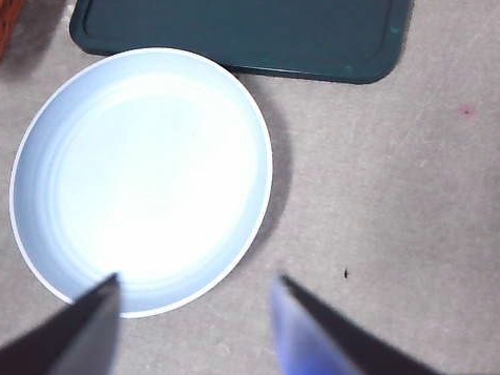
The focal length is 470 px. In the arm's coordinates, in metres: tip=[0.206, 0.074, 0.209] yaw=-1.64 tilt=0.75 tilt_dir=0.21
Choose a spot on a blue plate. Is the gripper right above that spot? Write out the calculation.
Blue plate: at (143, 179)
Going straight down, the gripper lands at: (271, 340)
Offset right in the picture ~ -0.092 m
Offset up in the picture ~ 0.117 m
Picture right, in the arm's axes = (cos(yaw), sin(yaw)) = (cos(-1.64), sin(-1.64)) = (-0.069, -0.998)
Picture up, in the arm's axes = (-sin(yaw), cos(yaw)) = (0.998, -0.069)
Move = offset right * picture right + offset up * picture up = -0.092 * (-0.069, -0.998) + 0.117 * (0.998, -0.069) = (0.123, 0.084) m
New position = tip + move = (0.206, 0.074) + (0.123, 0.084) = (0.329, 0.158) m
Distance to move = sqrt(0.123**2 + 0.084**2) = 0.149 m
Lined up (within 0.02 m)? 0.149 >= 0.02, so no
